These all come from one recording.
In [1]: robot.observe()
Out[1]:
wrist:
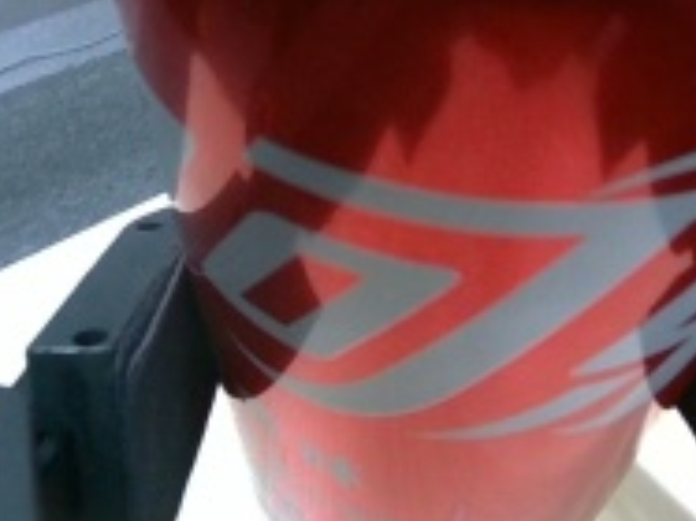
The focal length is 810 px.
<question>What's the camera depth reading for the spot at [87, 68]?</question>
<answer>5.2 feet</answer>
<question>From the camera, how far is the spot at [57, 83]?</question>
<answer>5.1 feet</answer>
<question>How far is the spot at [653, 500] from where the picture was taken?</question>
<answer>0.6 feet</answer>
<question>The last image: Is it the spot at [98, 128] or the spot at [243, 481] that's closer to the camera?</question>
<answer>the spot at [243, 481]</answer>
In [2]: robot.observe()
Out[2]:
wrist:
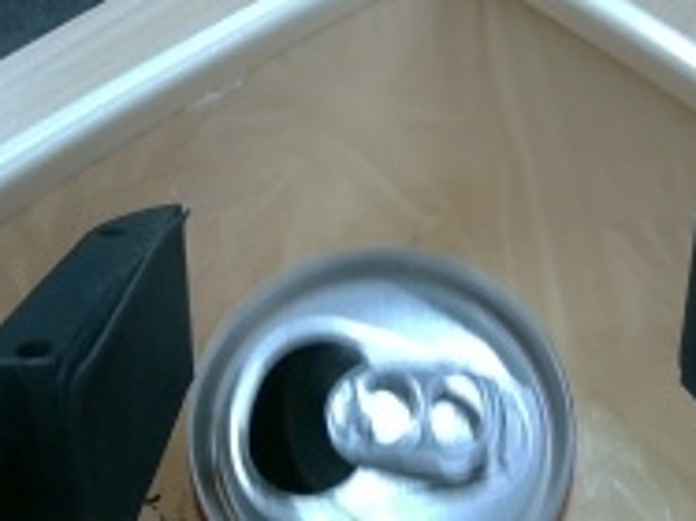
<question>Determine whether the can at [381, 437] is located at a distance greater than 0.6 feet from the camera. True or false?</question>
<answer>false</answer>
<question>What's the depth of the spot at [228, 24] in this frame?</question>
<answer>0.5 feet</answer>
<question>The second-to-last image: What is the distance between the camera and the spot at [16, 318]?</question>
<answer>1.3 feet</answer>
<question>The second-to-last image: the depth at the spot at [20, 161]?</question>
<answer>4.6 feet</answer>
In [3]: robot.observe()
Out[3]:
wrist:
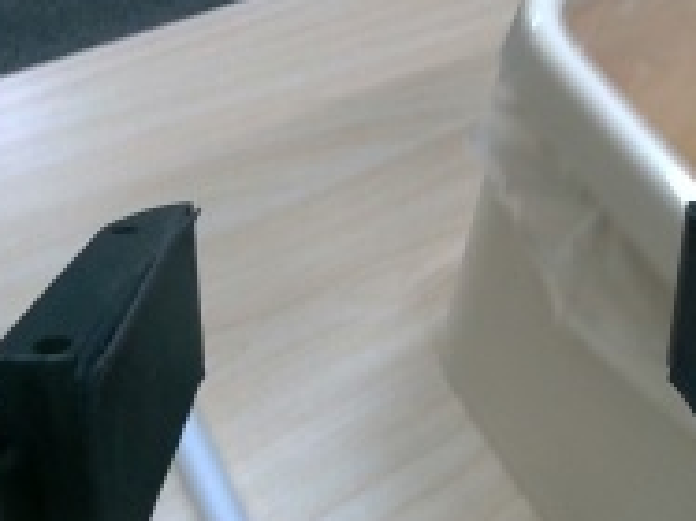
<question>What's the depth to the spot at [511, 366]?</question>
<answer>0.8 feet</answer>
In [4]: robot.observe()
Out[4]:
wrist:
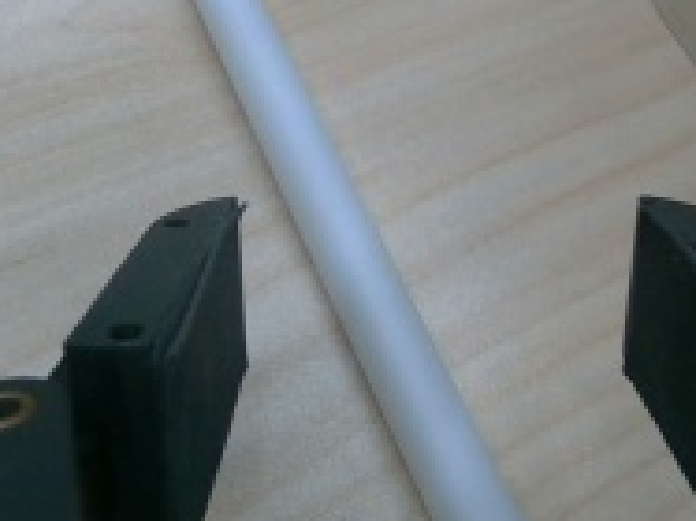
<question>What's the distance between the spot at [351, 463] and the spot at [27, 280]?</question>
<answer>0.2 feet</answer>
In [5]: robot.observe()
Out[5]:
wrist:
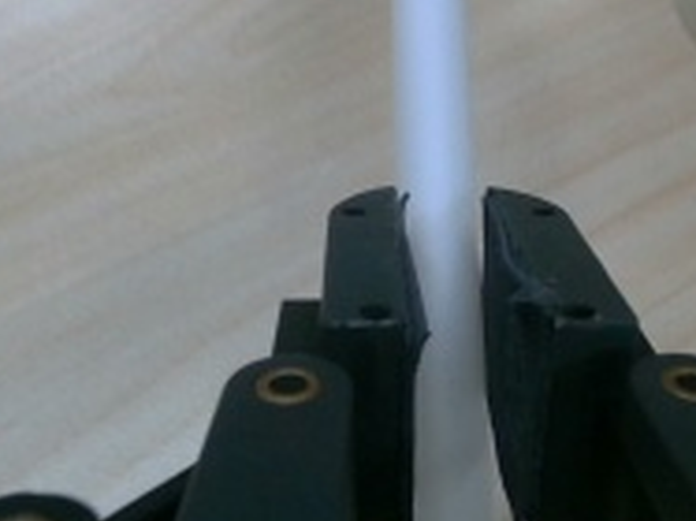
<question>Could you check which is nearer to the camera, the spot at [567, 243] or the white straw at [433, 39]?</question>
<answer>the spot at [567, 243]</answer>
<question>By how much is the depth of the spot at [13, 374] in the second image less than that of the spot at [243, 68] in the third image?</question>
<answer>1.0 feet</answer>
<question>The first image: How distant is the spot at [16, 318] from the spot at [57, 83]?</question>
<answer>4.2 feet</answer>
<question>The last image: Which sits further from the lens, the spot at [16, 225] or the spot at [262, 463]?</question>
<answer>the spot at [16, 225]</answer>
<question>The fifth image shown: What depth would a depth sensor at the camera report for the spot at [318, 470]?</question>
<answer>0.2 feet</answer>
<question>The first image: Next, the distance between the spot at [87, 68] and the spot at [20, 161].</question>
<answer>0.9 feet</answer>
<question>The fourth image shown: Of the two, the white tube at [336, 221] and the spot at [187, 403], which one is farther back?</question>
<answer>the white tube at [336, 221]</answer>
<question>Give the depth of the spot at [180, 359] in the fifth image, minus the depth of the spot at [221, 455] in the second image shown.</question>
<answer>0.1 feet</answer>
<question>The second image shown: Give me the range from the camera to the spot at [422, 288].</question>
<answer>0.4 feet</answer>
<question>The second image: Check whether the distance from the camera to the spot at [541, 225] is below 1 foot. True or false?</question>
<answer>true</answer>
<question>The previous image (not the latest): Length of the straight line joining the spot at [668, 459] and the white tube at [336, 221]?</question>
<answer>0.2 feet</answer>
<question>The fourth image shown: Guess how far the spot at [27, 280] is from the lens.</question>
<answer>0.5 feet</answer>
